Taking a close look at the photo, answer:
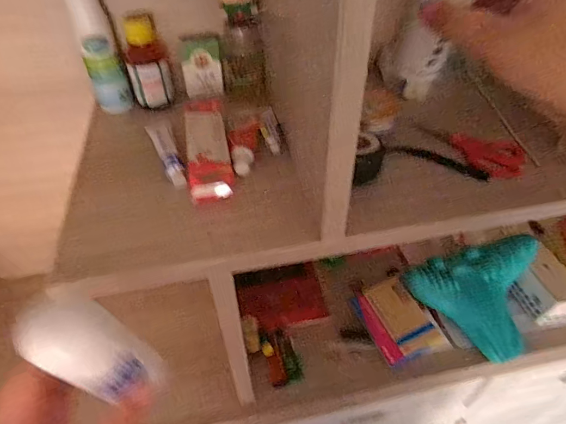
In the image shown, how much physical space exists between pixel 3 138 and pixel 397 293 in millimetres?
718

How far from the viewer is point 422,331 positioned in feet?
1.884

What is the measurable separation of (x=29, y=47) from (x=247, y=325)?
0.586m

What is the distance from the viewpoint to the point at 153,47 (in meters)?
0.448

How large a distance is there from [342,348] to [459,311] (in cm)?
18.6

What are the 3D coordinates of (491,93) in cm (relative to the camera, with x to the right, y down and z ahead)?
(19.8, -11.2, 37.0)

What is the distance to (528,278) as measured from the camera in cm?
60.5

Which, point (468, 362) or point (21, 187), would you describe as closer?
point (468, 362)

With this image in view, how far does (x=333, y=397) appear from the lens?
562 mm

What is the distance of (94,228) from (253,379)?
32.9cm

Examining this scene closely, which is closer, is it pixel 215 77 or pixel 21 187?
pixel 215 77

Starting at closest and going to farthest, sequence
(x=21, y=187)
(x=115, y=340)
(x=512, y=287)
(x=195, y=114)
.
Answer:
(x=115, y=340)
(x=195, y=114)
(x=512, y=287)
(x=21, y=187)

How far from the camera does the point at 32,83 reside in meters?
0.671

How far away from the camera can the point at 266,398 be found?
21.68 inches

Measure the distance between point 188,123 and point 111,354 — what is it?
0.906ft

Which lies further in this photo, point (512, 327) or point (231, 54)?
point (512, 327)

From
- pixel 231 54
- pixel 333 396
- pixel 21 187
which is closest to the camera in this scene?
pixel 231 54

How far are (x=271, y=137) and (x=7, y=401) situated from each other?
0.316 meters

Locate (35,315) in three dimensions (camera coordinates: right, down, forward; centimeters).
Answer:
(-11.0, 4.6, 17.0)

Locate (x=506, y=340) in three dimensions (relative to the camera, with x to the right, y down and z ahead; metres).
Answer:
(0.325, 0.186, 0.566)

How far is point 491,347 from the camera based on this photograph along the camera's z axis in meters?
0.567

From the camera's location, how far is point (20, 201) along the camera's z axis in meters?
0.714

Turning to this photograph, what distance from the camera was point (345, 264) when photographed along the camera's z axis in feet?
2.063
